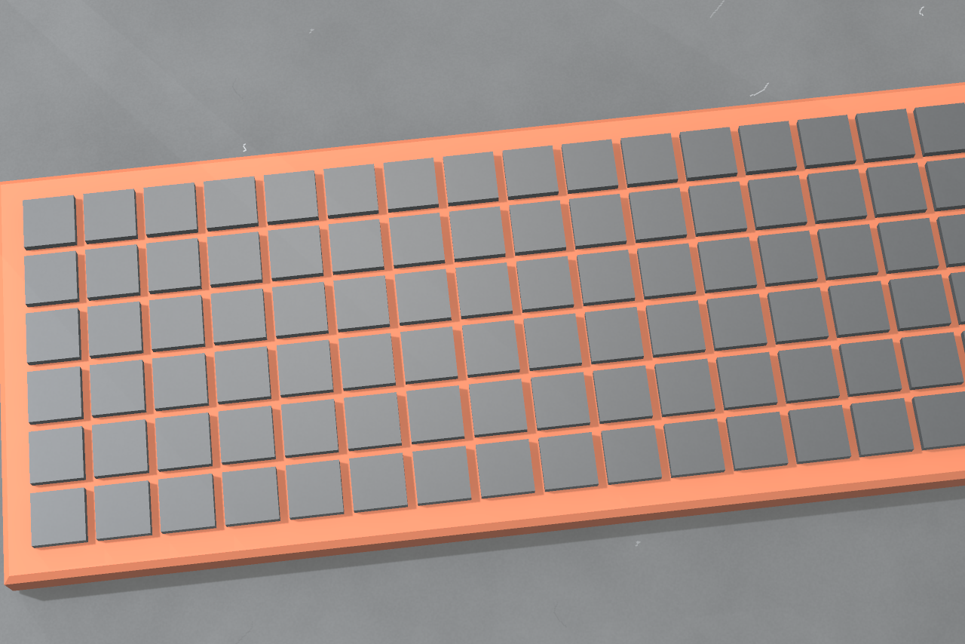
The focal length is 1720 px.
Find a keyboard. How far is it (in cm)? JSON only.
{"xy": [481, 335], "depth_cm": 52.7}
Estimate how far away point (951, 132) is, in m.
0.549
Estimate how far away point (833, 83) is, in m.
0.574
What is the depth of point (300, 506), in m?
0.510
